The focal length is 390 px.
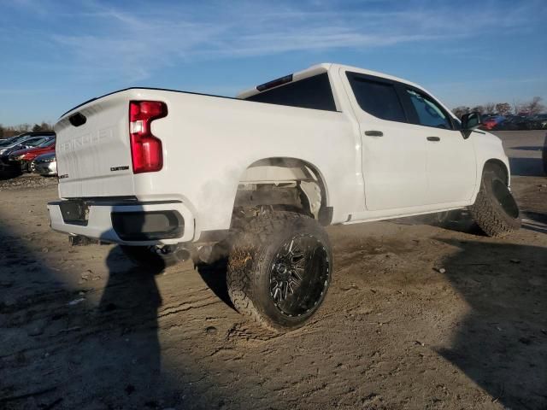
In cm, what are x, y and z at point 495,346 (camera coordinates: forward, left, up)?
(246, -139, -89)

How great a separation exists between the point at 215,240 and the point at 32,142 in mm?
20025

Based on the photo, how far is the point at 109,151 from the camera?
8.29ft

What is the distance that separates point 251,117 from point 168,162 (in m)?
0.68

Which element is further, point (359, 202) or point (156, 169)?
point (359, 202)

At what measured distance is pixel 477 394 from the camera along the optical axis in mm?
2016

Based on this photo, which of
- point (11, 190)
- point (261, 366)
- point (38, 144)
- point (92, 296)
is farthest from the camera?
point (38, 144)

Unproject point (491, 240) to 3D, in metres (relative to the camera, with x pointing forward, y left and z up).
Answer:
(4.91, -2.74, -0.44)

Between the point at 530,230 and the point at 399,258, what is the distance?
89.1 inches

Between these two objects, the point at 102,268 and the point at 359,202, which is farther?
the point at 102,268

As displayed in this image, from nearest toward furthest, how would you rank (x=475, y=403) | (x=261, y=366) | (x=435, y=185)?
1. (x=475, y=403)
2. (x=261, y=366)
3. (x=435, y=185)

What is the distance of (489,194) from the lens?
4.89m

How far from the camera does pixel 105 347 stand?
8.40 ft

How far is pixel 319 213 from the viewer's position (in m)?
3.28

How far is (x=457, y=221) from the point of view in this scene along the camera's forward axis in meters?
5.89

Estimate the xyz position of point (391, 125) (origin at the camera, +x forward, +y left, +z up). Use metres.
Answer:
(3.75, -1.13, 0.76)

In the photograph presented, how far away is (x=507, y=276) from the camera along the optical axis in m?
3.65

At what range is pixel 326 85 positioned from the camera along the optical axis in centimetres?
362

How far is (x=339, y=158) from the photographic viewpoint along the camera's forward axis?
10.5ft

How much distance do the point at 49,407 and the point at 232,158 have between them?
1.66m

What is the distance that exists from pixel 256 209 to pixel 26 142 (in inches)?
782

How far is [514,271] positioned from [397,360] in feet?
7.01
